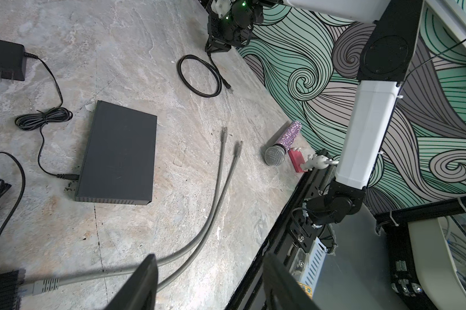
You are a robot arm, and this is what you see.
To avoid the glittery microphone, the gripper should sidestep left.
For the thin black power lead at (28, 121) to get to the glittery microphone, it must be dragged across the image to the right.
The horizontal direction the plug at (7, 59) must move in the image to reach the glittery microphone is right.
